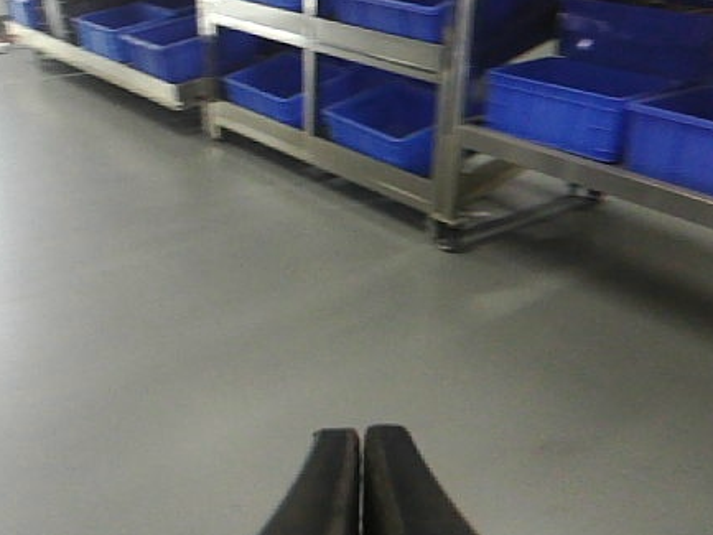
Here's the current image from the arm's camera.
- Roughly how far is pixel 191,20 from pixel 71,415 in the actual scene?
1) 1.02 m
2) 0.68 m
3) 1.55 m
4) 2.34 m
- 4
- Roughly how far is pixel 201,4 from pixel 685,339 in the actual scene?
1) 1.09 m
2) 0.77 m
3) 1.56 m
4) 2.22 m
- 4
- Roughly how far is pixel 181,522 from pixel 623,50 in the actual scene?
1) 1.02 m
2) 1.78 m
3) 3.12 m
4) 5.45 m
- 2
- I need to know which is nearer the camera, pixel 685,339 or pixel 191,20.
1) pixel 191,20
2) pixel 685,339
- 2
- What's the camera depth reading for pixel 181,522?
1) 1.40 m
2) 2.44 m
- 1
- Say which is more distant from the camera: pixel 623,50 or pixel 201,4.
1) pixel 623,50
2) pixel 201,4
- 2
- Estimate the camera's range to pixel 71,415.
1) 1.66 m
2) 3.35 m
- 1
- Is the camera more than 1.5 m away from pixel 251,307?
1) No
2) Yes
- 2
